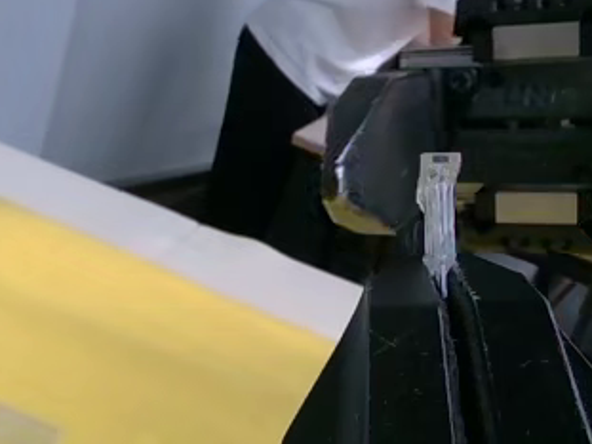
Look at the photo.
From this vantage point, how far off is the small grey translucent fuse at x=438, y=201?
4.0 inches
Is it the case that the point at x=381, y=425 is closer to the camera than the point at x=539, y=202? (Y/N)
Y
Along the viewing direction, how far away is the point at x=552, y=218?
6.4 inches
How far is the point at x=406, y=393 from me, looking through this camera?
2.5 inches
